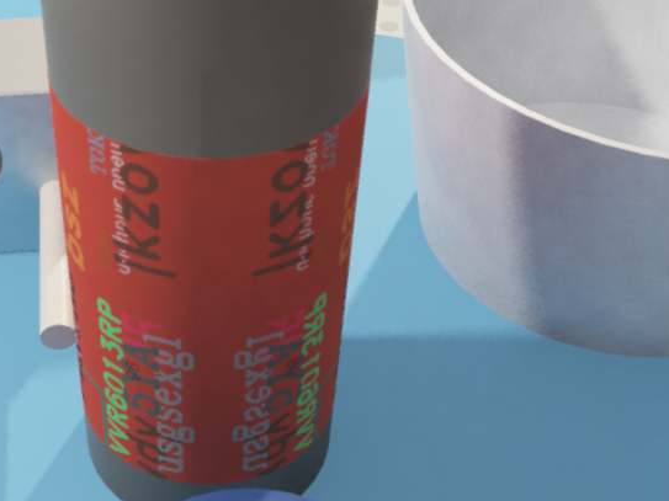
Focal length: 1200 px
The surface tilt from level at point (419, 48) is 82°.
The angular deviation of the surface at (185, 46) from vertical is 23°.
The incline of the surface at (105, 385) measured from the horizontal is 90°.
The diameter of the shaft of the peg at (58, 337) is 0.3 inches.
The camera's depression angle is 42°.
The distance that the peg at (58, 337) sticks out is 1.9 inches.
